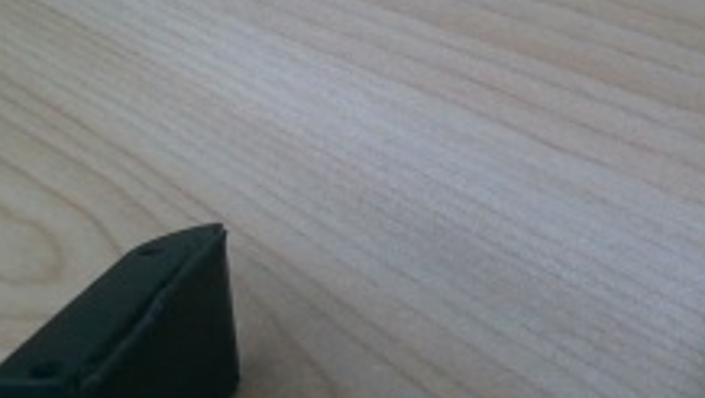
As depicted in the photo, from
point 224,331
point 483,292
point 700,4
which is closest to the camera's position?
point 224,331

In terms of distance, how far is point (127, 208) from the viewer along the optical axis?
12.2 centimetres

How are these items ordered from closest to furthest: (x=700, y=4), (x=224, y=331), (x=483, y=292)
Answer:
(x=224, y=331)
(x=483, y=292)
(x=700, y=4)

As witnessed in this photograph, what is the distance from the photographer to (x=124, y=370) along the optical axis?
6.6 centimetres

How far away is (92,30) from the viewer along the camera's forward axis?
0.143m

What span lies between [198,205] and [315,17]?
4.4cm

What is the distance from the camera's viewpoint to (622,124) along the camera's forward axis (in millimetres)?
118

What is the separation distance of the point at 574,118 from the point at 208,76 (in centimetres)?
6.7

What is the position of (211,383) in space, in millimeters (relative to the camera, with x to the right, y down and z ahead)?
(-16, 21, 83)

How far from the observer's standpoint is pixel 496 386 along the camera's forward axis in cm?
9.9

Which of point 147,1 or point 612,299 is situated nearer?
point 612,299

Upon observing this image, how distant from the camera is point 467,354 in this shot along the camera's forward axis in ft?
0.334

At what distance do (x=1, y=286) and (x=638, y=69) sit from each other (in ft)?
0.371

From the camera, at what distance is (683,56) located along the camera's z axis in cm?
12.4

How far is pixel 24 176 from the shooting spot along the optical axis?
12.7 centimetres

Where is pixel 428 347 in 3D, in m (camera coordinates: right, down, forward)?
(0.011, 0.022, 0.103)

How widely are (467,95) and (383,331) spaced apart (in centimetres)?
4.6

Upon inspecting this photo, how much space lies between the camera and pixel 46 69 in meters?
0.139

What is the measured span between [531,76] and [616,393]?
5.9 cm

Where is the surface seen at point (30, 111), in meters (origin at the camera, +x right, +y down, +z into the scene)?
(-0.057, -0.016, 0.134)

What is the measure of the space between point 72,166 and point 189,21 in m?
0.036

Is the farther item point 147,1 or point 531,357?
point 147,1

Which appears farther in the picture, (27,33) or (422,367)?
(27,33)
